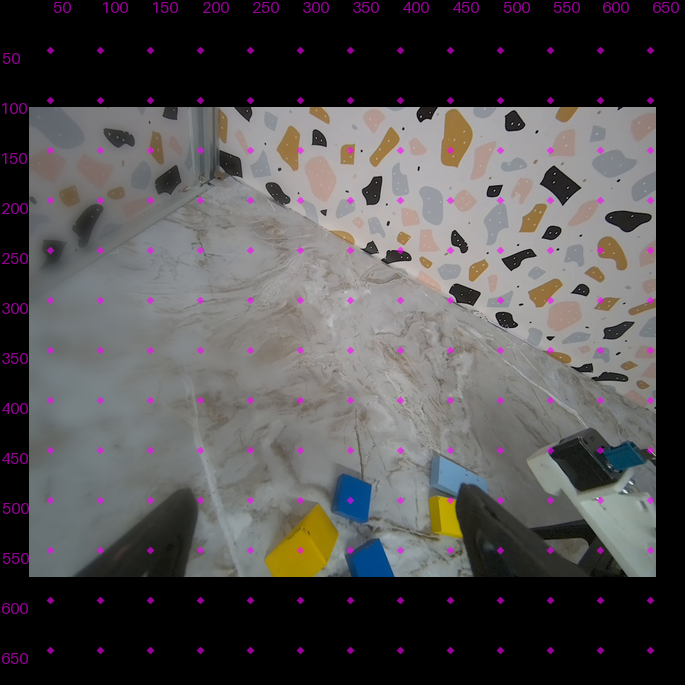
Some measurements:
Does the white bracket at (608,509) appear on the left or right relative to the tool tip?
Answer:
I'm going with right.
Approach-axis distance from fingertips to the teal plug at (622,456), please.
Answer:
The teal plug at (622,456) is 7.5 cm ahead.
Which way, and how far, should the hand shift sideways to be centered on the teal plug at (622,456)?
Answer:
21.2 cm right.
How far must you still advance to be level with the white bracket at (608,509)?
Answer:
I'd say 5.6 cm.
